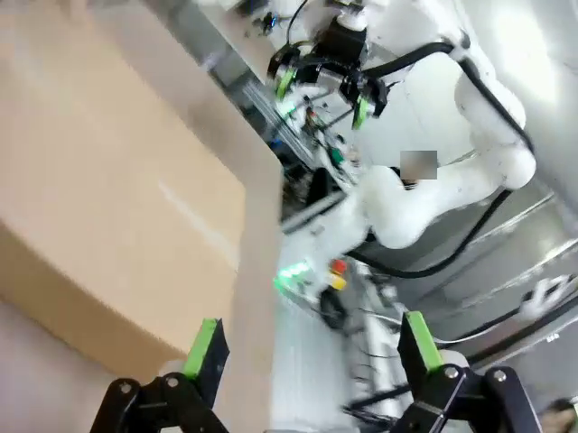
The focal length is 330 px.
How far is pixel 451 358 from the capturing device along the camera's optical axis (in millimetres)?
99

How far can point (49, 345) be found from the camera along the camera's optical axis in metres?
0.233

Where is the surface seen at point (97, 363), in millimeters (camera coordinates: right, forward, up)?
(-181, 267, -138)

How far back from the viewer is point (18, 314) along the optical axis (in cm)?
21.7

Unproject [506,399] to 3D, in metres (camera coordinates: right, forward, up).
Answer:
(0.065, 0.069, -0.051)

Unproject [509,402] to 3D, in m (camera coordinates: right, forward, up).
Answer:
(0.065, 0.067, -0.051)

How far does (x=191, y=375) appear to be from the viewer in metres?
0.099

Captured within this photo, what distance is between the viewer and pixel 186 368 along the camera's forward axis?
0.103 meters

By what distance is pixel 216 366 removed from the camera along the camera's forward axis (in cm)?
12.0

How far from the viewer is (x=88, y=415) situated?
226 mm

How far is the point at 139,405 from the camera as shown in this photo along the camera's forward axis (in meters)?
0.083

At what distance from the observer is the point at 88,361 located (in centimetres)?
26.3
